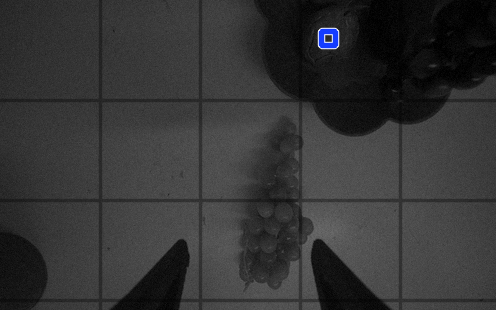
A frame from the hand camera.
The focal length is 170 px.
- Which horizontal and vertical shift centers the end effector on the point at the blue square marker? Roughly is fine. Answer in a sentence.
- To line the gripper up with the point at the blue square marker, it should move 8 centimetres to the right and 11 centimetres up.
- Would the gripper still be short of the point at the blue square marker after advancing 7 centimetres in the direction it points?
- Yes
